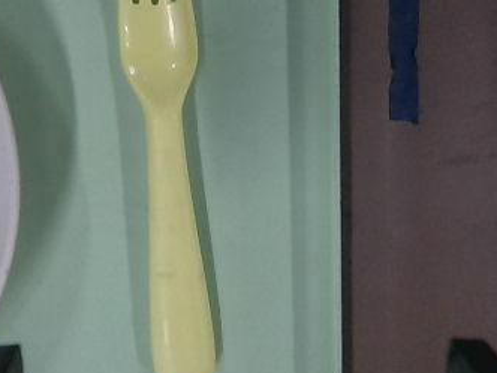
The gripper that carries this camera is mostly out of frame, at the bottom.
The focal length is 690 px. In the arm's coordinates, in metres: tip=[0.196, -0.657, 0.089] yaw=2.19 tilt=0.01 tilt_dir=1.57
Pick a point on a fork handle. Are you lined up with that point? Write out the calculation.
Fork handle: pixel (181, 325)
Spot straight below the gripper: (213, 251)
Error right in the image ≈ -0.011 m
Error up in the image ≈ -0.025 m
Image right, in the arm's axes = (cos(yaw), sin(yaw)) = (cos(2.19), sin(2.19)) = (-0.580, 0.814)
Image up, in the arm's axes = (-sin(yaw), cos(yaw)) = (-0.814, -0.580)
Move = error right * image right + error up * image up = -0.011 * (-0.580, 0.814) + (-0.025) * (-0.814, -0.580) = (0.027, 0.006) m
Goal = tip + move = (0.196, -0.657) + (0.027, 0.006) = (0.223, -0.651) m
Length of the move = sqrt(0.027^2 + 0.006^2) = 0.028 m
Lined up (within 0.02 m)? 0.028 >= 0.02, so no
